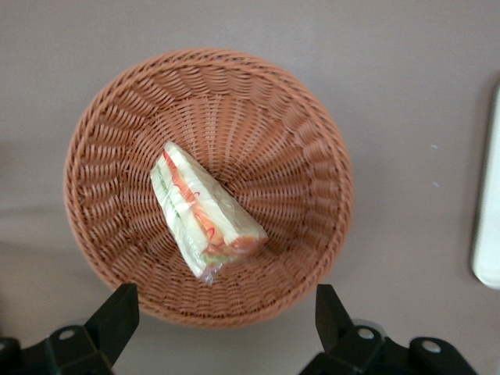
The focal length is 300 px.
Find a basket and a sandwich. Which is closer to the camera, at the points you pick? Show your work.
Basket: at (289, 156), depth ~ 33.7 cm
Sandwich: at (205, 211), depth ~ 25.6 cm
Comparison: 25.6 < 33.7
Closer to the camera: sandwich
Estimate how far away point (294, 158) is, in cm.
33.8
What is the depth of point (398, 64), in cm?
32.6
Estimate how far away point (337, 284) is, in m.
0.392
